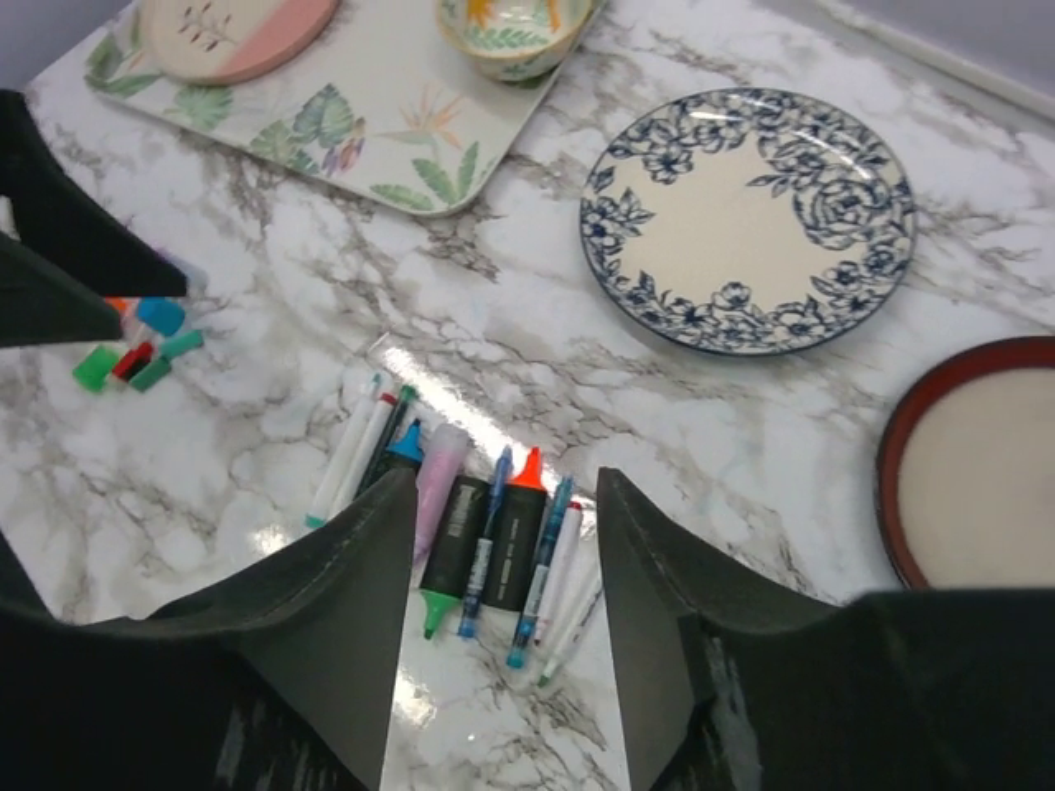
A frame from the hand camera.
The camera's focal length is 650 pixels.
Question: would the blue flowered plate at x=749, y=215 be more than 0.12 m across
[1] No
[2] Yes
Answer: 2

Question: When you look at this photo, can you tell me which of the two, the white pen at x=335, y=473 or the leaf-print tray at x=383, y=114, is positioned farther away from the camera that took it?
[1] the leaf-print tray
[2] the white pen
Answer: 1

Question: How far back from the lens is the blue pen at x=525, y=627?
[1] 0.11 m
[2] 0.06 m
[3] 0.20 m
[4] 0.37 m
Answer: 4

